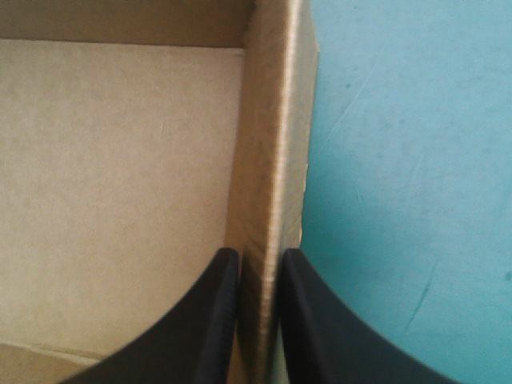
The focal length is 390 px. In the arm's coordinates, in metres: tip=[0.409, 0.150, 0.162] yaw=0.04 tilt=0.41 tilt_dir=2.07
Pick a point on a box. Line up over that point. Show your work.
Box: pixel (155, 116)
Where the gripper would land: (259, 277)
Error right in the picture ~ -0.064 m
Error up in the picture ~ 0.060 m
Picture right, in the arm's axes = (cos(yaw), sin(yaw)) = (cos(0.04), sin(0.04)) = (0.999, 0.040)
Picture up, in the arm's axes = (-sin(yaw), cos(yaw)) = (-0.040, 0.999)
Move = error right * picture right + error up * picture up = -0.064 * (0.999, 0.040) + 0.060 * (-0.040, 0.999) = (-0.066, 0.057) m
New position = tip + move = (0.409, 0.150) + (-0.066, 0.057) = (0.343, 0.207) m
Distance to move = sqrt((-0.066)**2 + 0.057**2) = 0.087 m
Lined up before the move (within 0.02 m)? 0.087 >= 0.02, so no
